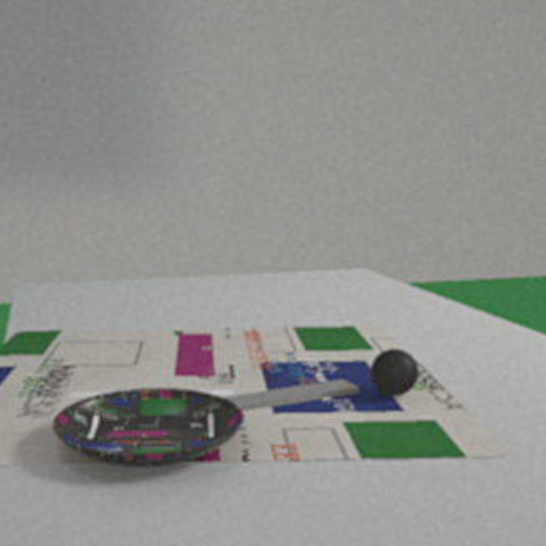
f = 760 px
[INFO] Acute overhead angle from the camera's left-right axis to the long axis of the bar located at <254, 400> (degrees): 28 deg
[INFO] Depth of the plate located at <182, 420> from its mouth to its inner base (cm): 1.6 centimetres
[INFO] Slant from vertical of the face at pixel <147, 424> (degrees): 90 deg
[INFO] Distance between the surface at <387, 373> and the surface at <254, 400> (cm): 11.2 centimetres
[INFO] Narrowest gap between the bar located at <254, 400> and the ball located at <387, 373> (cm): 1.3 centimetres
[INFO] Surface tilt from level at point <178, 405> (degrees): 36 deg
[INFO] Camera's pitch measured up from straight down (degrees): 81 deg
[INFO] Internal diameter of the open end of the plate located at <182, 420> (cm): 13.4 centimetres
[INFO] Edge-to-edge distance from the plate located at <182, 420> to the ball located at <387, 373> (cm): 13.5 centimetres
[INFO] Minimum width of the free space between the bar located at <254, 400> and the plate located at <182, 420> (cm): 1.3 centimetres
